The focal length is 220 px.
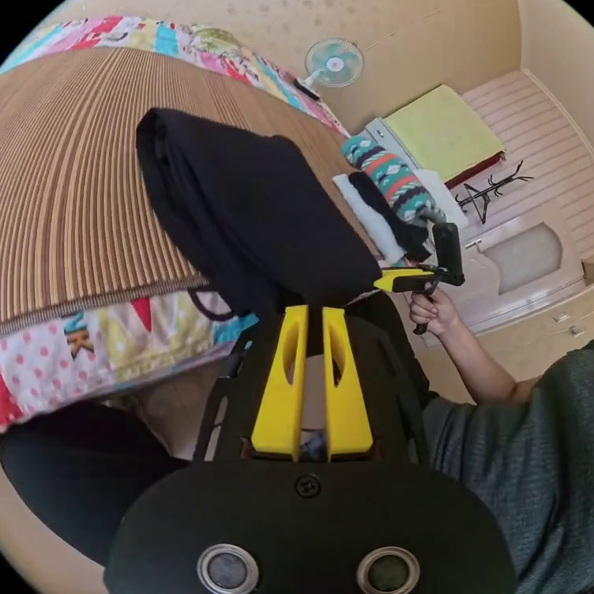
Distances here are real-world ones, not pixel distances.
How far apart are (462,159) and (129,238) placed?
247.4 centimetres

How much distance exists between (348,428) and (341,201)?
0.680 meters

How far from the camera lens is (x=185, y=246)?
228 millimetres

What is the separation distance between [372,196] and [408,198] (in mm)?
133

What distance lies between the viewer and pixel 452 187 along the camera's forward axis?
1.762 m

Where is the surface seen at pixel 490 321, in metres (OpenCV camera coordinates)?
(2.145, 0.244, 1.869)

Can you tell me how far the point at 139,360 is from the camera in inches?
7.24

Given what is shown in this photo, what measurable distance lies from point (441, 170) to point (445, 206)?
1.444 m

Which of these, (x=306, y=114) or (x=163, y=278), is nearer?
(x=163, y=278)

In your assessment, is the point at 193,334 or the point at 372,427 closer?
the point at 372,427

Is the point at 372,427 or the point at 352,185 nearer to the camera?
the point at 372,427

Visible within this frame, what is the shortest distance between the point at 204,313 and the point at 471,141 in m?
2.552

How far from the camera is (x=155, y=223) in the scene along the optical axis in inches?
8.94

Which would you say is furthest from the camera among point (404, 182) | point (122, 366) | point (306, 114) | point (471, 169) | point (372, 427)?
point (471, 169)

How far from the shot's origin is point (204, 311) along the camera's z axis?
0.236 meters

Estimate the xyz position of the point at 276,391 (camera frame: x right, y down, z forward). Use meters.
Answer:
(-0.008, 0.033, 0.075)

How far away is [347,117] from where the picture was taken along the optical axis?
67.70 inches

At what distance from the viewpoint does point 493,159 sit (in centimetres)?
135.1

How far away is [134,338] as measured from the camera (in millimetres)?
178

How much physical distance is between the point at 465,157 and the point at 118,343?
255.1 cm

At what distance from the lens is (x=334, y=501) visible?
0.039 m

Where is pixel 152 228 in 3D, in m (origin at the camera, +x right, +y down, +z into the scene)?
(-0.167, -0.079, 0.222)

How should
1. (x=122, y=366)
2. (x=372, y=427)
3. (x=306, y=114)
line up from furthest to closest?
(x=306, y=114) → (x=122, y=366) → (x=372, y=427)
